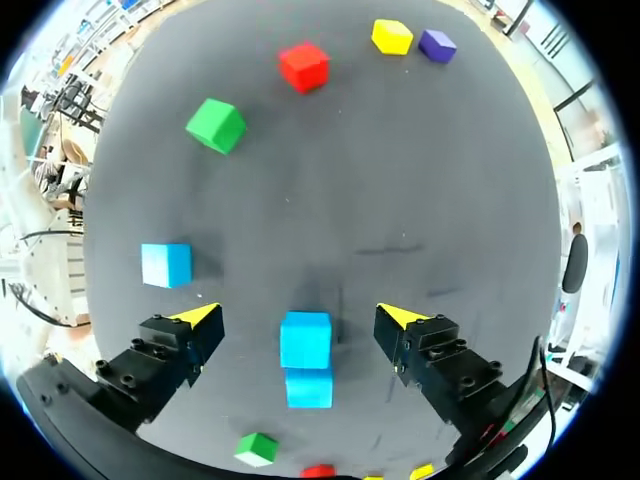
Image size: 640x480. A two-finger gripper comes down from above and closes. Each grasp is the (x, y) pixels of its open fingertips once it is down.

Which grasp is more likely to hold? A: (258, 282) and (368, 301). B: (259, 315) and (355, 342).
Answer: B

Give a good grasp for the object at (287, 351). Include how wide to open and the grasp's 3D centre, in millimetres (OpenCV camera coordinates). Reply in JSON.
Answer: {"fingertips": [[270, 332], [345, 334]], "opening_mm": 52, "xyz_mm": [1, 70, 135]}

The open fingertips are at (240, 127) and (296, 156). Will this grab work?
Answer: No

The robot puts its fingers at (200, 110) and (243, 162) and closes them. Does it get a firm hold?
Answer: Yes

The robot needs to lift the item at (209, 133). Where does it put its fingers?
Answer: [[211, 162], [232, 103]]

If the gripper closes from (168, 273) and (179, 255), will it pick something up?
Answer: No

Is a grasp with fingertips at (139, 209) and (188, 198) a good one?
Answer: No

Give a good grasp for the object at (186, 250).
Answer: [[158, 226], [191, 302]]

